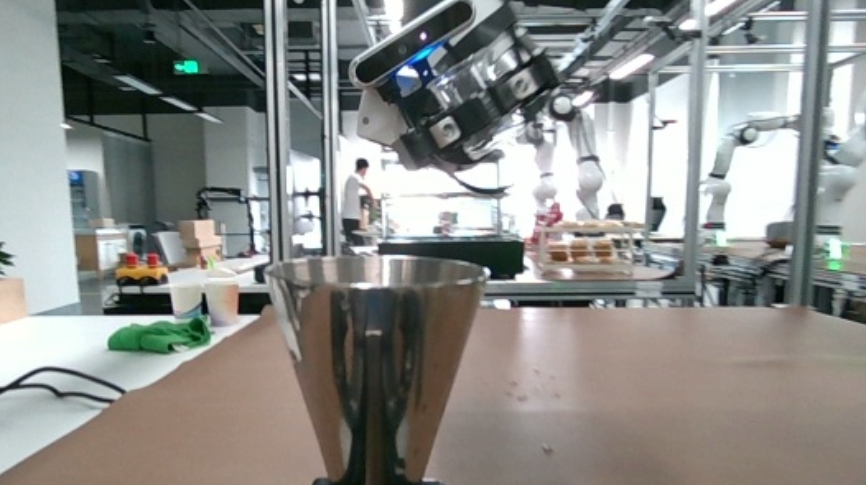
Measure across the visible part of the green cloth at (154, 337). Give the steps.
True size ≈ 17.1 cm
Endpoints: (107, 342), (210, 332)
Size in the image = sqrt((210 - 107)^2 + (342 - 332)^2) = 103 px
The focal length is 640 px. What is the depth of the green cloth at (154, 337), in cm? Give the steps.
Distance = focal length * true size / size in the image = 640 * 17.1 / 103 = 106.3 cm
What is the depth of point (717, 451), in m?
0.58
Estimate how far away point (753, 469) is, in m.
0.54
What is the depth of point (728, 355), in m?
0.95
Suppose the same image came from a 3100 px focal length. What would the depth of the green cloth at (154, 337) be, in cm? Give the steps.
Distance = focal length * true size / size in the image = 3100 * 17.1 / 103 = 514.7 cm
